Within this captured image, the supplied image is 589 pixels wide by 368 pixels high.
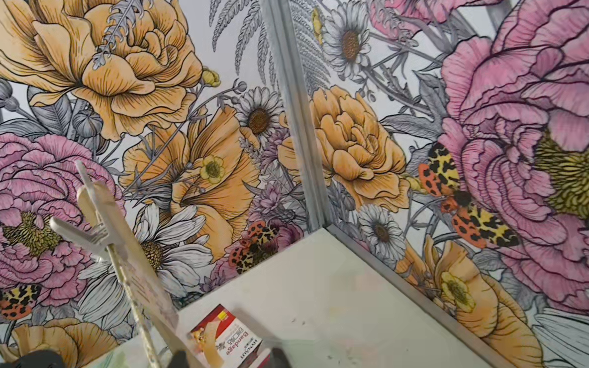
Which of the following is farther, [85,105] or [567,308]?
[85,105]

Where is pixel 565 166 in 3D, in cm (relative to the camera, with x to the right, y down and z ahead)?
(26.7, -1.8, 40.2)

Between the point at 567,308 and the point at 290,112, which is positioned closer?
the point at 567,308

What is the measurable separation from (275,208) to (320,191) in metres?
0.116

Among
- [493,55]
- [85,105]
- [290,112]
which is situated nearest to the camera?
[493,55]

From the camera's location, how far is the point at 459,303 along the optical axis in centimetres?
63.2

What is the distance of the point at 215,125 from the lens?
2.229ft

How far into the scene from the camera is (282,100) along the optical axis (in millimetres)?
745

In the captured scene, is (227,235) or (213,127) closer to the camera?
(213,127)

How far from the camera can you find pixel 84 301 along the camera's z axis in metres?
0.649

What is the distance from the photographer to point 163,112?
0.613 metres

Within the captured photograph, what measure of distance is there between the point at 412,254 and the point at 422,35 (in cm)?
37.7

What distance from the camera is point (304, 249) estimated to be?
0.816m

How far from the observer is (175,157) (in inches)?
25.78

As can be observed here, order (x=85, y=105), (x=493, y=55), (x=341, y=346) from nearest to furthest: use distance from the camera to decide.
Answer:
(x=493, y=55) → (x=85, y=105) → (x=341, y=346)

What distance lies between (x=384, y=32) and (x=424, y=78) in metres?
0.084

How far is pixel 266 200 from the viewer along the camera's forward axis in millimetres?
815

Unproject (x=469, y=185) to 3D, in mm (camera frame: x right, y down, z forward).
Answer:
(228, 0, 510)

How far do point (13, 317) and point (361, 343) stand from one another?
2.209ft

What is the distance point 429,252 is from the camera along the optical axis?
0.644 metres

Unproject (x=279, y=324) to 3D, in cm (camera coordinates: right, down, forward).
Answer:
(-3.5, 25.6, 66.7)

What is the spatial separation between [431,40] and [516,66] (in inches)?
3.87

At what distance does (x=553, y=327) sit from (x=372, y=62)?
403 millimetres
